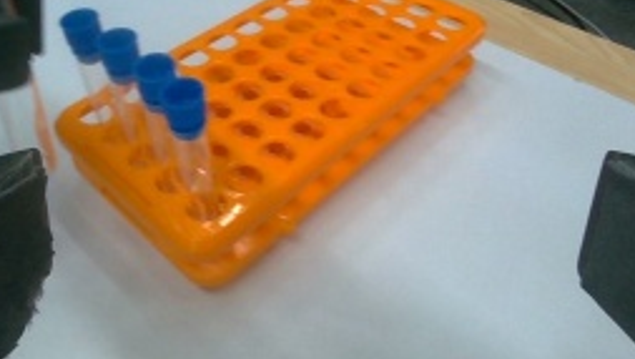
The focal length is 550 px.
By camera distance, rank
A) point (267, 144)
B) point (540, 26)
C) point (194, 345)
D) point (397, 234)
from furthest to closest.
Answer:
1. point (540, 26)
2. point (397, 234)
3. point (267, 144)
4. point (194, 345)

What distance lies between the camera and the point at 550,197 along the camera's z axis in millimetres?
314

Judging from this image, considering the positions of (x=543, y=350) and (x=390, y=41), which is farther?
(x=390, y=41)

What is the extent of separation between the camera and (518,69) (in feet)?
1.284

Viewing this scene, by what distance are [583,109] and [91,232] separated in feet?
1.015

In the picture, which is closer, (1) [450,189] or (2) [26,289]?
(2) [26,289]

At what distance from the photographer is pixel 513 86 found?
37.7 centimetres

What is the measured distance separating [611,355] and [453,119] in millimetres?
156

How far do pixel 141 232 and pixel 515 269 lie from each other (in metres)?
0.186

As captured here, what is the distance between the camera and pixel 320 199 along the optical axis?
0.284 meters

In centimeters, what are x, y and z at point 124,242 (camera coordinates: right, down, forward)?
(-10.1, 3.3, 28.0)

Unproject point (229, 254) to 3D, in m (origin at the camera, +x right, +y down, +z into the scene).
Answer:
(-0.041, 0.034, 0.252)

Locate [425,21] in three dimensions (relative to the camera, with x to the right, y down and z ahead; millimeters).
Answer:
(67, -99, 344)

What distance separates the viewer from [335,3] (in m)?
0.356

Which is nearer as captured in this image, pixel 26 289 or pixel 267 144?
pixel 26 289

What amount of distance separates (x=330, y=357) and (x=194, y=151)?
111 mm

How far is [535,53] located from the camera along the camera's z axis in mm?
438

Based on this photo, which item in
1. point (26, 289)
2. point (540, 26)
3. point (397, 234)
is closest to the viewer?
point (26, 289)

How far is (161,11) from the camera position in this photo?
433 millimetres

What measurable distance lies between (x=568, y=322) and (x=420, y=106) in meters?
0.138

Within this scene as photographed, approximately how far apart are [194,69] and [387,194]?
12.9 cm

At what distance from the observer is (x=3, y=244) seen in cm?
6.9

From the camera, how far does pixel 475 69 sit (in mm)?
390
